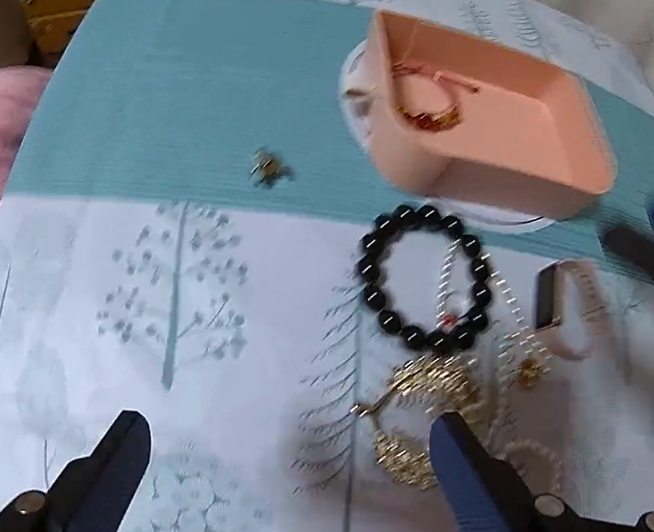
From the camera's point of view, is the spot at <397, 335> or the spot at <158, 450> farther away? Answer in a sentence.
Ranking the spot at <158, 450> and the spot at <397, 335> by depth, the farther comes out as the spot at <397, 335>.
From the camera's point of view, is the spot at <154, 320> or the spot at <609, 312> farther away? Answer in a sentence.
Ranking the spot at <609, 312> and the spot at <154, 320> by depth, the farther comes out as the spot at <609, 312>.
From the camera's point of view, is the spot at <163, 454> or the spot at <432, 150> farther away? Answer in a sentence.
Ranking the spot at <432, 150> and the spot at <163, 454> by depth, the farther comes out as the spot at <432, 150>.
